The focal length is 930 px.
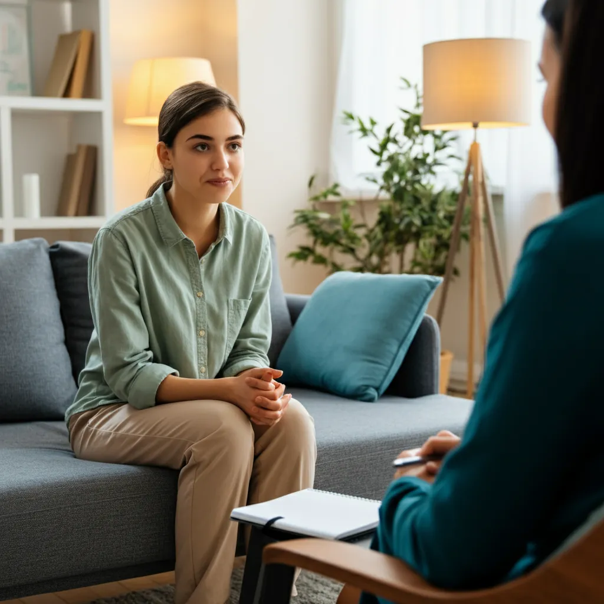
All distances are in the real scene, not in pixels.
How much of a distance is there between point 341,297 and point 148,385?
913mm

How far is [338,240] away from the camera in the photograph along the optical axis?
417 cm

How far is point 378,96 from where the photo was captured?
4.68 meters

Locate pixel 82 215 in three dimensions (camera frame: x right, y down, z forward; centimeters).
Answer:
(-99, -39, 418)

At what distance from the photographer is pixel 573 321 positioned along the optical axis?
73 cm

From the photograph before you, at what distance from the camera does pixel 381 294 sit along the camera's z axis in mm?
2578

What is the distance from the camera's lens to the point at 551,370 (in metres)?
0.73

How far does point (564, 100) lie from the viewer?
785mm

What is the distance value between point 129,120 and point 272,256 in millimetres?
1796

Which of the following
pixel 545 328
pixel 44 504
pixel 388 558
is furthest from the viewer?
pixel 44 504

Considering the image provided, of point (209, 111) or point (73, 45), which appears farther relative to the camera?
point (73, 45)

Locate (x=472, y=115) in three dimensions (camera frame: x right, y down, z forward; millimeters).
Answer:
(622, -678, 3393)

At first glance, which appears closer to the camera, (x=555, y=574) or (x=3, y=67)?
(x=555, y=574)

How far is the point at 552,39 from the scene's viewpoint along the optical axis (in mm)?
856

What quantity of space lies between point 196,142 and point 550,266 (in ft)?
4.55

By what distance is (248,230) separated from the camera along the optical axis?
221 cm

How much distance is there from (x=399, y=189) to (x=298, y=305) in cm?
130

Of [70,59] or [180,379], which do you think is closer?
[180,379]

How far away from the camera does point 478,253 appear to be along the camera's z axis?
12.0ft

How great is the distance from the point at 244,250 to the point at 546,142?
2031 millimetres

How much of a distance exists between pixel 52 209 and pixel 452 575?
3.75 meters

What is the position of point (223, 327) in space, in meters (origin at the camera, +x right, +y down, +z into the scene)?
(-0.18, 0.06, 2.08)

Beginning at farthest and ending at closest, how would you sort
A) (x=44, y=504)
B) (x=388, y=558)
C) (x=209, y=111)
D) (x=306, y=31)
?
(x=306, y=31), (x=209, y=111), (x=44, y=504), (x=388, y=558)
